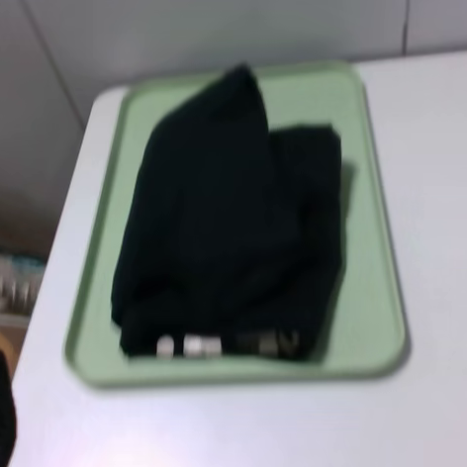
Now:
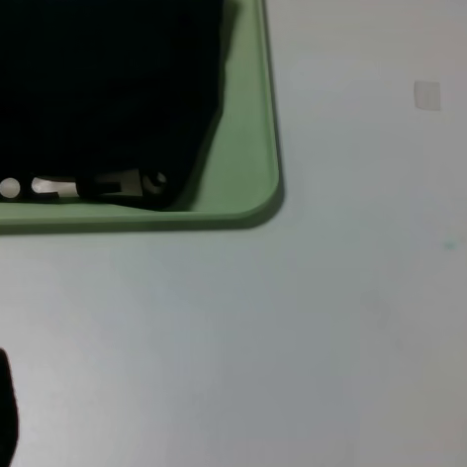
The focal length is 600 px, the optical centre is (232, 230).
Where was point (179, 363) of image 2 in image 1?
out of view
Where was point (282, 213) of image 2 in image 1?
[410, 365]
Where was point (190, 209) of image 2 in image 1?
[322, 361]
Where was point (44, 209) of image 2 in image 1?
[193, 365]
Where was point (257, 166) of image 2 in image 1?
[382, 319]
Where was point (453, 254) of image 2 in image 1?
out of view
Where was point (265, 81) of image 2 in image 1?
[384, 236]
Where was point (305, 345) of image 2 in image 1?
out of view
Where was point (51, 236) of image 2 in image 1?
[200, 389]
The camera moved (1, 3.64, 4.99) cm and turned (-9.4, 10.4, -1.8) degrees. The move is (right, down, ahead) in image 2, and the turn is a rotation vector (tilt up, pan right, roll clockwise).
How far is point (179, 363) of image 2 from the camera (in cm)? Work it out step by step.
Match in image 1: out of view, so can't triangulate
Estimated depth ≈ 34.2 cm
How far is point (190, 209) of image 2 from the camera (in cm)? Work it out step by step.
Match in image 1: (322, 361)
Lens distortion: small
Corrected for the turn = (322, 361) rotated by (9.4, -10.4, 1.8) degrees = (209, 261)
Shift in y = 261 - 209 = 52 px
Pixels from centre = 261 - 230 = 31 px
Depth = (focal length * move down - pixels from centre * move ahead) / shift = (600 * 3.64 - 31 * 4.99) / 52 = (2184 - 154.69) / 52 = 2029.31 / 52 = 39.0 cm
